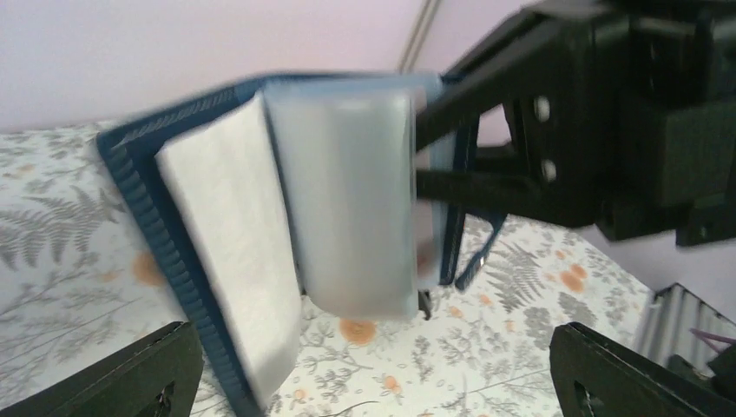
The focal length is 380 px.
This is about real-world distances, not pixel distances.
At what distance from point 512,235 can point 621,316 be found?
20.2 cm

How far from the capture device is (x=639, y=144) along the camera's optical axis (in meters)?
0.103

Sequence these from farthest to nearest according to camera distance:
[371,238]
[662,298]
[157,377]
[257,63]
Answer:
[662,298] → [257,63] → [371,238] → [157,377]

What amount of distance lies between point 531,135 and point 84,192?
48.0cm

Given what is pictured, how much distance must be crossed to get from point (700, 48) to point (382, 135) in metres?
0.088

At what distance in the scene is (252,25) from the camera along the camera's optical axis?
1.904 ft

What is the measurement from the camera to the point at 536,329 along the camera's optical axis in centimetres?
49.9

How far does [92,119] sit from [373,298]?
0.532 metres

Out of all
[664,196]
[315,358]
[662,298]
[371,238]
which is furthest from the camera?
[662,298]

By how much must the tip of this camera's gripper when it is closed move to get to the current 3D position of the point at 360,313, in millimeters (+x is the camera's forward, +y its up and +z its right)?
(85, -16, -6)

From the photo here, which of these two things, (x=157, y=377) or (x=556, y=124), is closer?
(x=157, y=377)

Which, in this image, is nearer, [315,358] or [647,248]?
[315,358]

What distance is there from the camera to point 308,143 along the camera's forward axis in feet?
0.467

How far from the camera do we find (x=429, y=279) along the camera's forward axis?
0.569 feet

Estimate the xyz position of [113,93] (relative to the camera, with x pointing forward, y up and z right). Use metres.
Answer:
(0.505, 0.155, -0.348)

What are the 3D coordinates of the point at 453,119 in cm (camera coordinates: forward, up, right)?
(12.5, 2.9, 2.8)

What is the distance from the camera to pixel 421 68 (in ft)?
2.963

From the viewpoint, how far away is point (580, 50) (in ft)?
0.334

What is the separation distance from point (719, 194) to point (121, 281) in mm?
434

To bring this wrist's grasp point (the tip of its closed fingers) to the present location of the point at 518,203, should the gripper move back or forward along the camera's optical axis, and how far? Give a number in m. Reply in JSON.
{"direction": "forward", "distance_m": 0.037}

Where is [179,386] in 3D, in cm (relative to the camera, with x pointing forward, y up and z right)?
(8.6, -4.1, -4.4)

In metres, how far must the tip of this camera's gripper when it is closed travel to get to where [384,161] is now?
0.070

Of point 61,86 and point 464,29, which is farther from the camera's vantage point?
point 464,29

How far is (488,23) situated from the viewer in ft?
2.539

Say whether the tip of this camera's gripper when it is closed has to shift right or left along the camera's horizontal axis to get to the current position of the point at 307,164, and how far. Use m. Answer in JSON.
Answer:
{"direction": "left", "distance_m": 0.026}

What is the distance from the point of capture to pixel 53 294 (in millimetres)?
334

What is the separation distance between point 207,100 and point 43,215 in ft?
1.254
